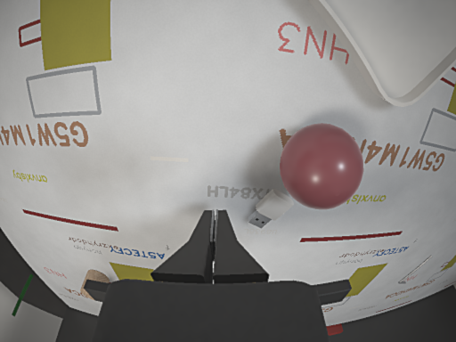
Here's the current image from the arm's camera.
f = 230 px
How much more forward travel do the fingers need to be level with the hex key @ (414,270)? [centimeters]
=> Close to 2.1 cm.
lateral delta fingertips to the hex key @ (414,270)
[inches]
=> I'd say 11.2 in right.
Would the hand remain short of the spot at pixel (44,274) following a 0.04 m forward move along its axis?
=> Nope.
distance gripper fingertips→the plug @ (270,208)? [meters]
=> 0.036 m away.
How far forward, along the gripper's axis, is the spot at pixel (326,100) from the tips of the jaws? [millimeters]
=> Around 17 mm forward.
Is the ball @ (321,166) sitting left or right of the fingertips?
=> My answer: right.
